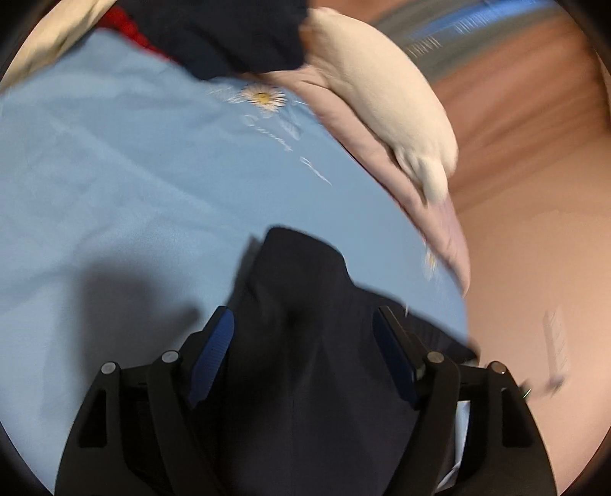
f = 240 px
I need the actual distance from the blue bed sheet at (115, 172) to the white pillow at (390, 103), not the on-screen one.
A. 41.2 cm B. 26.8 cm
A
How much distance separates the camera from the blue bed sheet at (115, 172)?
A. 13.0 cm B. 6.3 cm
A
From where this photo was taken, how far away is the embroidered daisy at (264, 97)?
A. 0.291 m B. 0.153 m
A
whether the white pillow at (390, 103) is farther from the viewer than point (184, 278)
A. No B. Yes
B
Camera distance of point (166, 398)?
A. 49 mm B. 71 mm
A
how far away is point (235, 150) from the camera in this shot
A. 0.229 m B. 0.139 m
A
